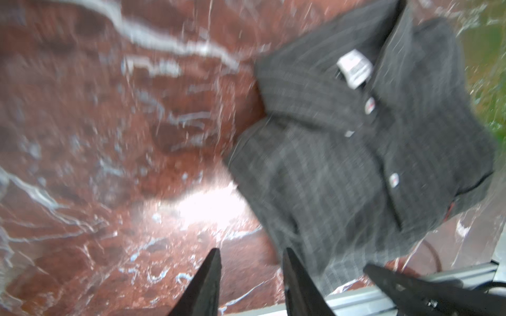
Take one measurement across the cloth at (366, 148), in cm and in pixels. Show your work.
Real span ≈ 23.0 cm
Opposite edges: (305, 35), (417, 241)
Span in the image = √((417 - 305)² + (241 - 35)²) = 234 px
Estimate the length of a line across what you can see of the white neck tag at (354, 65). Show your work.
Real span ≈ 3.0 cm
Opposite edges: (347, 53), (364, 81)
Span in the image = √((364 - 347)² + (81 - 53)²) = 33 px
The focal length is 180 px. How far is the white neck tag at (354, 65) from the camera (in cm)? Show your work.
Distance from the camera = focal length · real span / span in the image = 180 · 3.0 / 33 = 16.4 cm
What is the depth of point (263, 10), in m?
0.145
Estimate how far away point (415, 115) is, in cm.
19.4
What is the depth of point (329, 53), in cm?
16.2
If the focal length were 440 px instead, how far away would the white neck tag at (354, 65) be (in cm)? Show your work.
Distance from the camera = focal length · real span / span in the image = 440 · 3.0 / 33 = 40.0 cm
